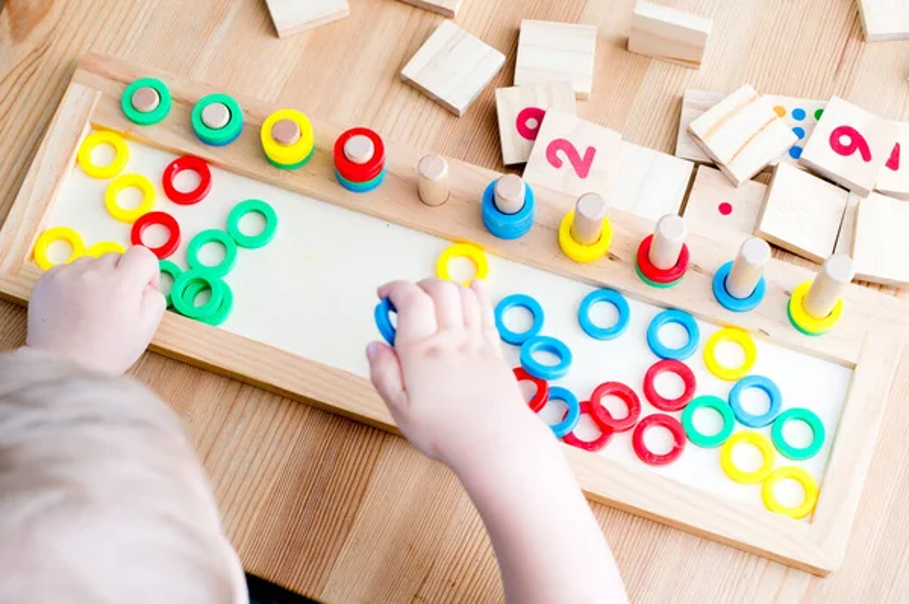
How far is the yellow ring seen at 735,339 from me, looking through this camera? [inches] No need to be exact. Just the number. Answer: 27
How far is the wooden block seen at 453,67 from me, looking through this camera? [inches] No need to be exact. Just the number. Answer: 30
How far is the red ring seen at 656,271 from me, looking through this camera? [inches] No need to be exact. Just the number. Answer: 27
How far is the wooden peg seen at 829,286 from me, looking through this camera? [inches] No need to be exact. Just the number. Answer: 26
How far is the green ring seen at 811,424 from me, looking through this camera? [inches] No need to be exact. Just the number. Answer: 27
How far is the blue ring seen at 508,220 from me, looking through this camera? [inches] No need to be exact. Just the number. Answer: 28
